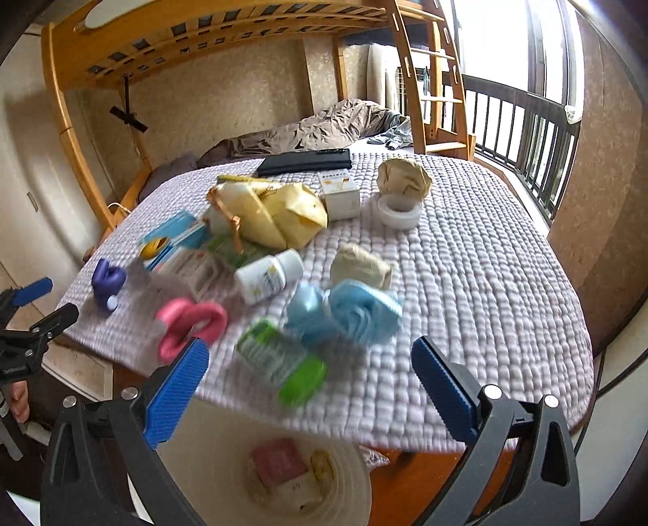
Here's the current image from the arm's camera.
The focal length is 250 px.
dist the spot at (426, 228) to the spot at (405, 98) (millimeters):
2680
the spot at (128, 244) depth (millimeters):
322
the spot at (405, 98) distance from viewpoint (millimeters):
2029
the spot at (452, 276) to the spot at (425, 249) dist (millimeters):
41
camera depth of the spot at (338, 418) (millimeters):
133
estimated depth of the spot at (510, 338) (millimeters):
143
